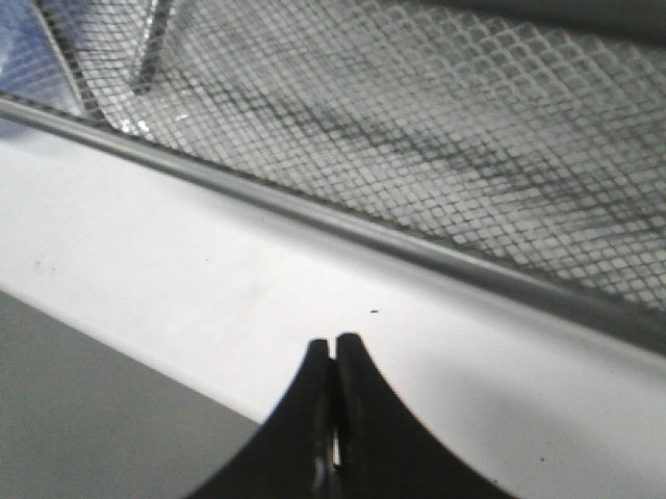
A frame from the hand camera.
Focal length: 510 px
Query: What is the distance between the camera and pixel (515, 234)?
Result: 193 millimeters
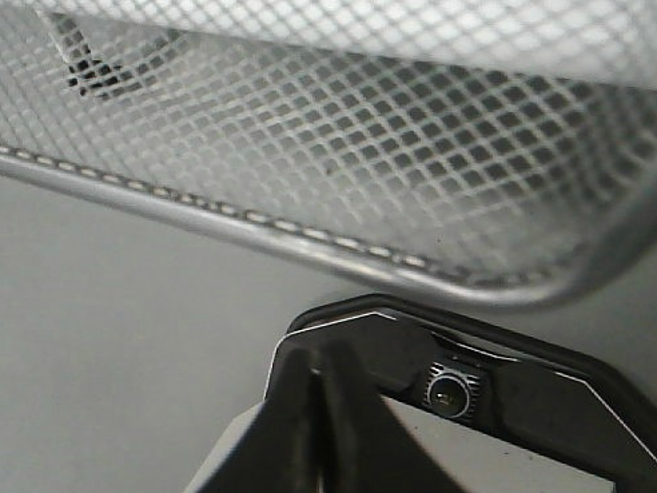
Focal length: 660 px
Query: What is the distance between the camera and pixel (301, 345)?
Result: 956 millimeters
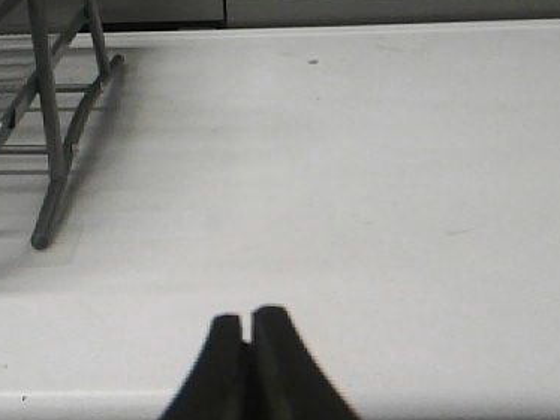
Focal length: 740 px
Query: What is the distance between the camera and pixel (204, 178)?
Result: 498 millimeters
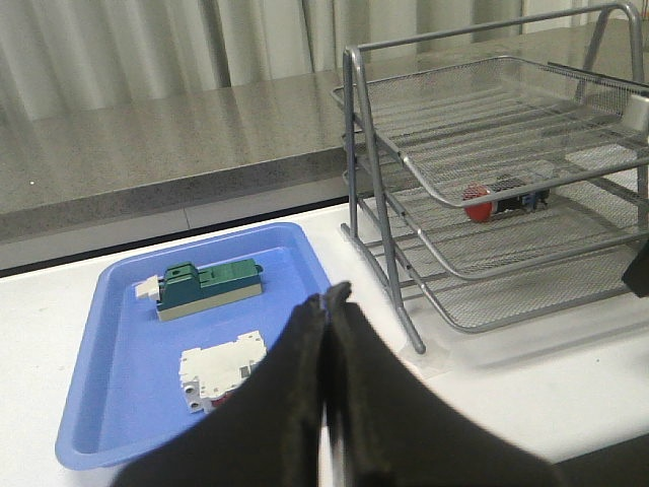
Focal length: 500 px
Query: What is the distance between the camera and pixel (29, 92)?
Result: 1156 millimeters
